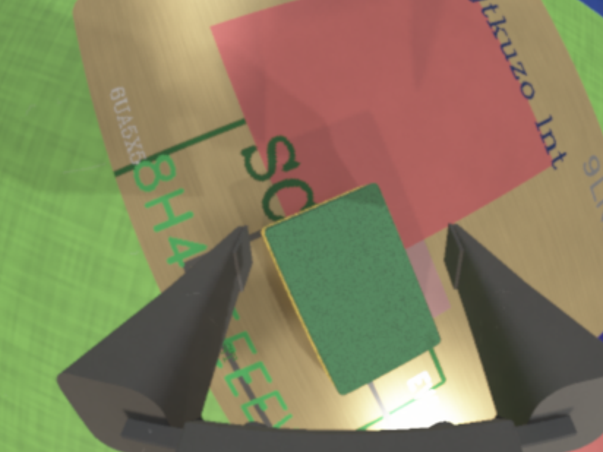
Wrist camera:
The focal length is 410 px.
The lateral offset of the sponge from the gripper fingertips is 3 millimetres to the right.
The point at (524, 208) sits 140 millimetres from the gripper's fingertips.
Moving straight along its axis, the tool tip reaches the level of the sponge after 11 millimetres.
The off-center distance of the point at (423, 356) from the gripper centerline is 44 millimetres to the right.
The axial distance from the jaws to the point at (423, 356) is 22 millimetres.
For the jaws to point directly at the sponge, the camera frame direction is down.
